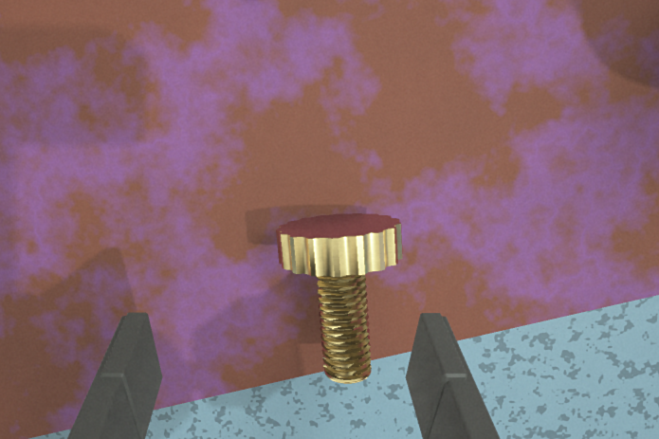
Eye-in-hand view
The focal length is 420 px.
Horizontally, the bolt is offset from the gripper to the right.
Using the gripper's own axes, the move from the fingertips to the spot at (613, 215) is 0.115 meters to the right, 0.009 meters up and 0.050 meters forward.
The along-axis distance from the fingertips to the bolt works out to 0.021 meters.
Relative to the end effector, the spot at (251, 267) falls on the left.
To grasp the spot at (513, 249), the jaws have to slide right.
